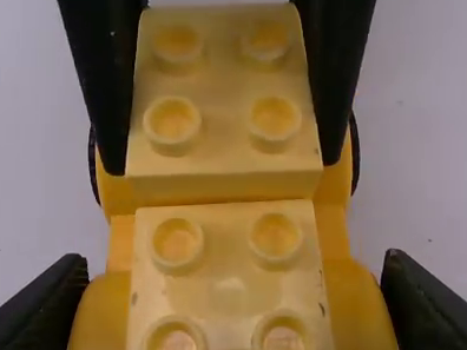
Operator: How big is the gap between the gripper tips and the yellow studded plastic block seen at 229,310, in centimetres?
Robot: 2.2 centimetres
